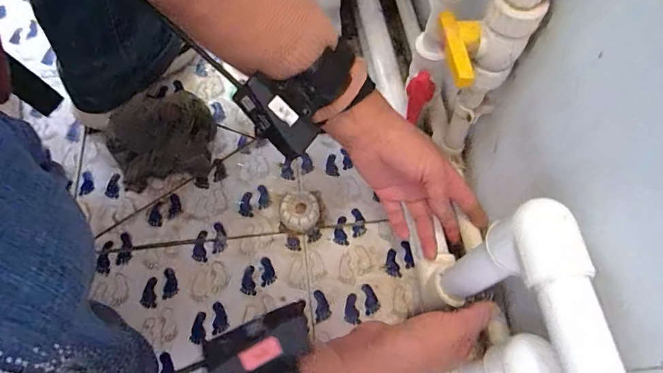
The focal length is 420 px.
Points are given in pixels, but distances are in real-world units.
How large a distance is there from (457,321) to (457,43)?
219mm

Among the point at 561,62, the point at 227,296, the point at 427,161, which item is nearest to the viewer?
the point at 561,62

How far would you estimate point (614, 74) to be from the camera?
0.257 m

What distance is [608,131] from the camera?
0.273 metres

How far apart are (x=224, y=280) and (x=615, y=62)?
0.447 m

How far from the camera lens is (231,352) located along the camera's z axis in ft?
0.873

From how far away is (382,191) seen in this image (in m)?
0.431

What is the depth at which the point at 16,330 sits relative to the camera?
14.1cm

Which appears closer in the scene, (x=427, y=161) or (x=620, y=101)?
(x=620, y=101)

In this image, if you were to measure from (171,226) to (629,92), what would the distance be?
50.4cm

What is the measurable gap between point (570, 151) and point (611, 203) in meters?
0.049

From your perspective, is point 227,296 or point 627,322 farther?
point 227,296

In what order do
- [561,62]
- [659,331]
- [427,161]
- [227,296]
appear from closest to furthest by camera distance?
[659,331]
[561,62]
[427,161]
[227,296]

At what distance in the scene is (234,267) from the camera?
1.728ft

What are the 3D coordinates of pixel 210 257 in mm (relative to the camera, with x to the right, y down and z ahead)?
(-154, 90, 532)

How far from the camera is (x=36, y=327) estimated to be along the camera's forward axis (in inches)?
5.85

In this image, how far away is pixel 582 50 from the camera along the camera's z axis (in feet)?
0.919

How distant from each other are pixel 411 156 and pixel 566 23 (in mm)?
151

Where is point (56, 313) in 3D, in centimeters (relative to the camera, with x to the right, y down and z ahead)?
(-10.4, 4.8, 15.8)

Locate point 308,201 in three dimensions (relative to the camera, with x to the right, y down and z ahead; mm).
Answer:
(-29, 19, 538)

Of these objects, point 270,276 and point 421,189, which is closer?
point 421,189

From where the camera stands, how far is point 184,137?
0.584 m

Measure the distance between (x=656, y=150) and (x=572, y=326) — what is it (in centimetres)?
11.5
